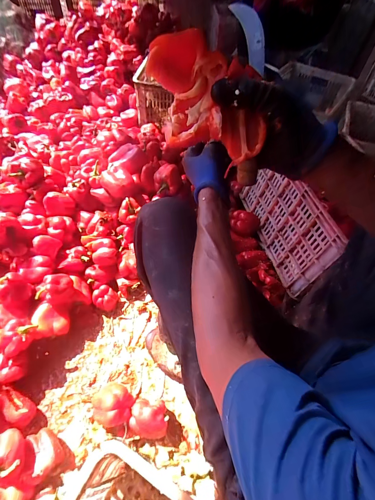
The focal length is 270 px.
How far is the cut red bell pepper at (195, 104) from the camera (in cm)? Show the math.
Opposite edges: (156, 37), (248, 163)
Real span: about 15.4 cm
Span in the image = sqrt((248 - 156)^2 + (163 - 37)^2) = 156 px
Distance from the camera = focal length * real span / span in the image = 270 * 15.4 / 156 = 26.7 cm
